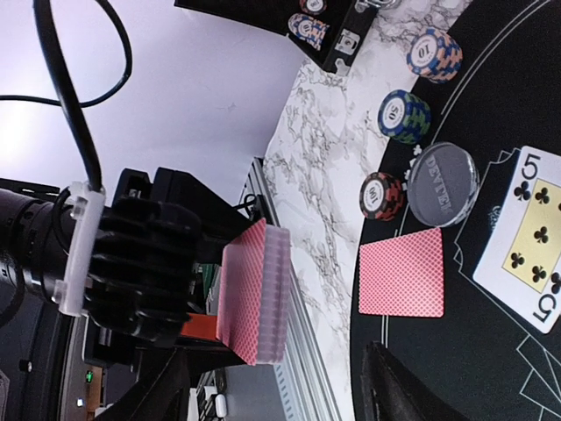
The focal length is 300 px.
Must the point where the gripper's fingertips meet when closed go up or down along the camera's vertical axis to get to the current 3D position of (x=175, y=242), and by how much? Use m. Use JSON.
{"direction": "up", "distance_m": 0.044}

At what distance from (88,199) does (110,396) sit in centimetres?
326.7

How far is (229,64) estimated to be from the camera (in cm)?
52.5

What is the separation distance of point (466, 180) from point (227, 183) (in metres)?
0.589

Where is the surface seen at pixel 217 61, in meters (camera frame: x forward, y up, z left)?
(0.519, 0.275, 0.104)

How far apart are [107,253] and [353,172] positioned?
276 mm

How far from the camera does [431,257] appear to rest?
194 mm

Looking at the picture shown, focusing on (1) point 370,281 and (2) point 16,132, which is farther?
(2) point 16,132

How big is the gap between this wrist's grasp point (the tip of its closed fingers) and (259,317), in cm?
2.8

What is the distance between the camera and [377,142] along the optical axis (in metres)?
0.276

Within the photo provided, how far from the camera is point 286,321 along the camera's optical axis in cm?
12.6

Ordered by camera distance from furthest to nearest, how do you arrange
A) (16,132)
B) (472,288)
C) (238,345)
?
(16,132), (472,288), (238,345)

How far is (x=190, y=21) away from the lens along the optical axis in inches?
18.05

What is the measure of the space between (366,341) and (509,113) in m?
0.213

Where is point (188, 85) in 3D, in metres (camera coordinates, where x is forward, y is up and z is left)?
(0.538, 0.238, 0.163)

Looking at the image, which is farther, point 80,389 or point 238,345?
point 80,389

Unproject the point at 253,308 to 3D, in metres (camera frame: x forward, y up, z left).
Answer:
(0.126, -0.043, 0.008)

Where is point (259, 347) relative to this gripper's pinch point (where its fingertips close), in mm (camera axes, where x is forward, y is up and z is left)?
(24, -6, 7)

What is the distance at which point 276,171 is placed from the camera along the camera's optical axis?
52.3cm

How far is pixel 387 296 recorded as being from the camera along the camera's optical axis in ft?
0.753

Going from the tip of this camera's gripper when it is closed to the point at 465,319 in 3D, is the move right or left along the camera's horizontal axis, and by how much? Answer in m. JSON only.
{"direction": "right", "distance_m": 0.121}

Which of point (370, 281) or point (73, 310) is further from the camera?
point (370, 281)

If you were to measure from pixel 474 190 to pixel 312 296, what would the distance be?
0.761ft

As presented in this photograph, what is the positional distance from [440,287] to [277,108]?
0.505 m

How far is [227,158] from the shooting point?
2.171 ft

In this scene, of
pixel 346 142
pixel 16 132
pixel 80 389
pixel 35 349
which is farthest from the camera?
pixel 80 389

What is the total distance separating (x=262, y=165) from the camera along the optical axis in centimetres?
60.5
